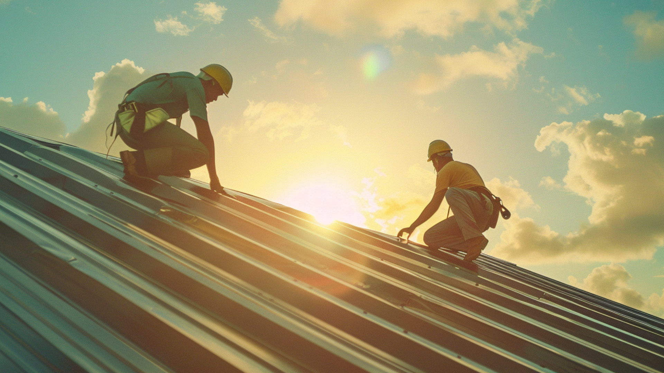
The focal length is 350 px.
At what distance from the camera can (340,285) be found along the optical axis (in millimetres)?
1898

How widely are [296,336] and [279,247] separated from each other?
3.94 ft

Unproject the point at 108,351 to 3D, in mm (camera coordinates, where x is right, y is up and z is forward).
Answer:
(-647, -480, 1026)

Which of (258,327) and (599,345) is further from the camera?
(599,345)

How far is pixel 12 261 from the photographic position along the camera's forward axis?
1390 millimetres

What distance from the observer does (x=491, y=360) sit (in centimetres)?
143

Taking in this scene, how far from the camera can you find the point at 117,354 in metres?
1.02

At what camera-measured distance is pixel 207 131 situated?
11.0 feet

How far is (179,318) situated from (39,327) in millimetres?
383

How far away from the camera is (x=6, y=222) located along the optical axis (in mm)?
1641

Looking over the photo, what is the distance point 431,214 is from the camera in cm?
447

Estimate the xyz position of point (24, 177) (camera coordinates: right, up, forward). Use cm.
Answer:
(-223, 6, 257)

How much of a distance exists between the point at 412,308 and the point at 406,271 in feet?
2.83

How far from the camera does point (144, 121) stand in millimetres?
3066

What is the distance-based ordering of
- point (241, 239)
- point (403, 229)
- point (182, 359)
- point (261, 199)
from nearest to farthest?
point (182, 359)
point (241, 239)
point (403, 229)
point (261, 199)

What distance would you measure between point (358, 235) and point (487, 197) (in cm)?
165

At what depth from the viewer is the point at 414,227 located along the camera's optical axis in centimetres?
469

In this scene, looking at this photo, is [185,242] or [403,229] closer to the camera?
[185,242]

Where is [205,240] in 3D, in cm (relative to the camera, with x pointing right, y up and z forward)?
(-73, -32, 206)

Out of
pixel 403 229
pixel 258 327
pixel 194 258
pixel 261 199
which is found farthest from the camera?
pixel 261 199

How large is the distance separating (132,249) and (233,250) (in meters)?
0.52

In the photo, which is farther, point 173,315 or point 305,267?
point 305,267

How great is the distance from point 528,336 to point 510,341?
0.20 m
